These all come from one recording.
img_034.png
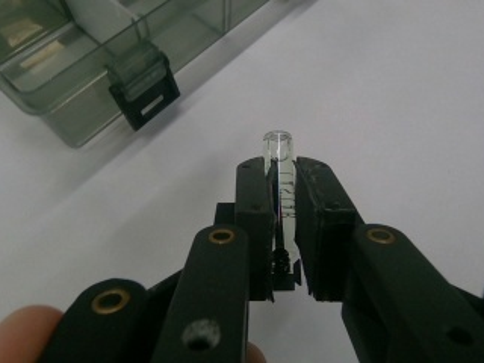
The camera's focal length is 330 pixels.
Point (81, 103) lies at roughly 12.3 centimeters from the camera.
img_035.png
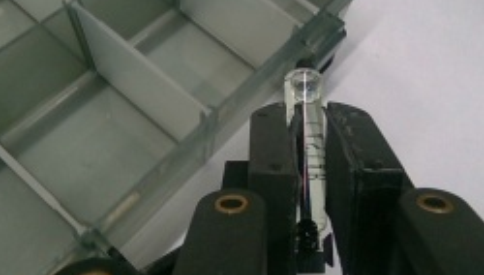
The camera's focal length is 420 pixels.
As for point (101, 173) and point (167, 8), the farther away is point (167, 8).
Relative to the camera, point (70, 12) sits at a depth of 14.6 centimeters.
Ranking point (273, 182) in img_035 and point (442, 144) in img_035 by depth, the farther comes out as point (442, 144) in img_035.
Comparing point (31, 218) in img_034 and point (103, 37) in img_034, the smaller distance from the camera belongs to point (31, 218) in img_034.
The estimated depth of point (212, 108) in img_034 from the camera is 15.8 centimeters.
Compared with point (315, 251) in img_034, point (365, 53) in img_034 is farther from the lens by 9.8 centimeters.
